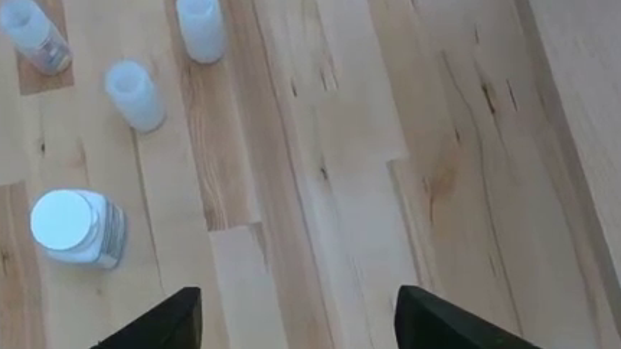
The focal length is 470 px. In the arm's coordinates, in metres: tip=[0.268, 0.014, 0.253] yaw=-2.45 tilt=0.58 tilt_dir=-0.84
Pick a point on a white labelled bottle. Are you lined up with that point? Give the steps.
White labelled bottle: at (39, 42)
Spot straight below the gripper: (279, 325)
Gap right in the picture ~ -0.181 m
Gap up in the picture ~ 0.207 m
Picture right, in the arm's axes = (cos(yaw), sin(yaw)) = (cos(-2.45), sin(-2.45)) = (-0.770, -0.638)
Picture up, in the arm's axes = (-sin(yaw), cos(yaw)) = (0.638, -0.770)
Move = gap right * picture right + gap up * picture up = -0.181 * (-0.770, -0.638) + 0.207 * (0.638, -0.770) = (0.271, -0.044) m
Goal = tip + move = (0.268, 0.014) + (0.271, -0.044) = (0.539, -0.030) m
Length of the move = sqrt(0.271**2 + (-0.044)**2) = 0.275 m
Lined up (within 0.02 m)? 0.275 >= 0.02, so no
